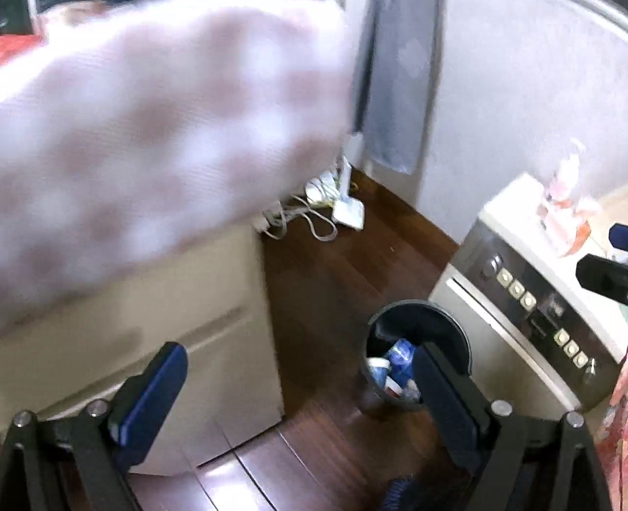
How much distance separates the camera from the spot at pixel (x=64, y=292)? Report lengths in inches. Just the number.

3.6

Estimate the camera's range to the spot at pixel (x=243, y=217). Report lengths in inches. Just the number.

5.3

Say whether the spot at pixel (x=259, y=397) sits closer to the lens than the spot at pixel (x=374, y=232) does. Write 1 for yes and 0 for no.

1

